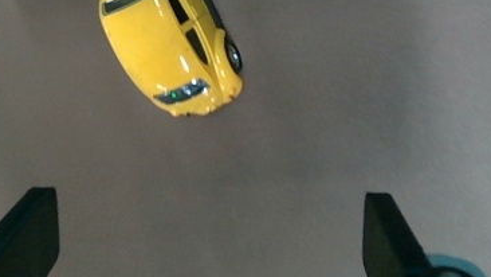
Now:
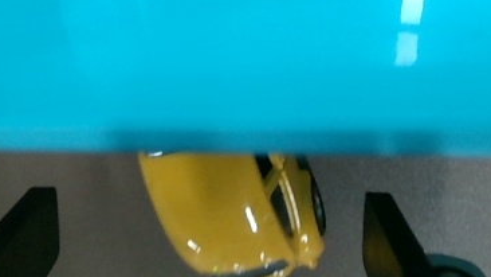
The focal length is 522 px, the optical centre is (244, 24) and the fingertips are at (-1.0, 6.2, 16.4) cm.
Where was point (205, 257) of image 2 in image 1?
[148, 82]
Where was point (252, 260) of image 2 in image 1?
[182, 80]
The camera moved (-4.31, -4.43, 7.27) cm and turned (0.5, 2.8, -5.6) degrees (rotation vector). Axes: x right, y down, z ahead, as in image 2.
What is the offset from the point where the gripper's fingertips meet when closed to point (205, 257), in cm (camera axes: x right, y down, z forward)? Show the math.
Same point in image 1: (148, 82)
Lens distortion: small
With the camera's turn undone = (148, 82) rotated by (-0.5, -2.8, 5.6) degrees = (116, 76)
Shift in y = 76 − 257 = -181 px
Pixels from centre = 76 − 24 = 52 px
Depth = (focal length × move down − pixels from centre × move ahead) / shift = (522 × (-4.43) − 52 × 7.27) / (-181) = (-2312.46 − 378.04) / (-181) = -2690.5 / (-181) = 14.9 cm
Right of the camera = (x − centre x) × depth / focal length = (205 − 244) × 14.9 / 522 = -1.1 cm
Down from the camera = (y − centre y) × depth / focal length = (257 − 24) × 14.9 / 522 = 6.7 cm
From the fingertips = (right, down, depth) − fingertips = (-1.1, 6.7, 14.9) − (-1.0, 6.2, 16.4) = (-0.1, 0.5, -1.5) cm
Between the fingers? yes
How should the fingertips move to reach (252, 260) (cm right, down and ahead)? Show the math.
Same point in image 1: (182, 80)
Lens distortion: small
With the camera's turn undone = (182, 80) rotated by (-0.5, -2.8, 5.6) degrees = (150, 77)
Shift in y = 77 − 260 = -183 px
Pixels from centre = 77 − 24 = 53 px
Depth = (focal length × move down − pixels from centre × move ahead) / shift = (522 × (-4.43) − 53 × 7.27) / (-183) = (-2312.46 − 385.31) / (-183) = -2697.77 / (-183) = 14.7 cm
Right of the camera = (x − centre x) × depth / focal length = (252 − 244) × 14.7 / 522 = 0.2 cm
Down from the camera = (y − centre y) × depth / focal length = (260 − 24) × 14.7 / 522 = 6.6 cm
From the fingertips = (right, down, depth) − fingertips = (0.2, 6.6, 14.7) − (-1.0, 6.2, 16.4) = (1.2, 0.4, -1.7) cm
Between the fingers? yes
